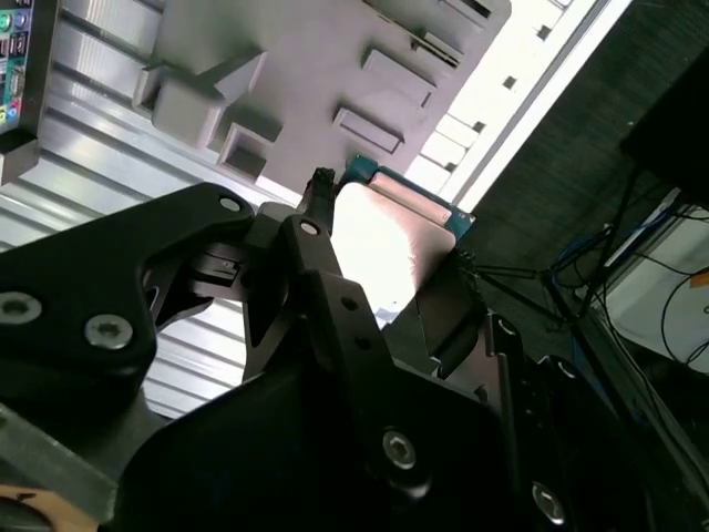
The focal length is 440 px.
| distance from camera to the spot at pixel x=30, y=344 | 2.2 inches. |
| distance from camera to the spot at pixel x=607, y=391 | 37.2 inches. |
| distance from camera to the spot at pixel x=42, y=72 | 12.9 inches. |
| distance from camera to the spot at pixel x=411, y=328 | 61.1 inches. |
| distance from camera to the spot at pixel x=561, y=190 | 50.4 inches. |
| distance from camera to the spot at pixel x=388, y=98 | 13.5 inches. |
